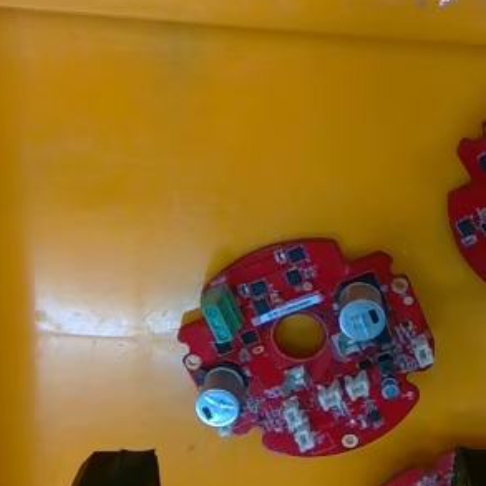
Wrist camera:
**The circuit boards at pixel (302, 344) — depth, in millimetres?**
From the lens, the circuit boards at pixel (302, 344) is about 252mm away.

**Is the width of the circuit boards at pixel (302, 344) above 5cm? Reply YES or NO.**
YES

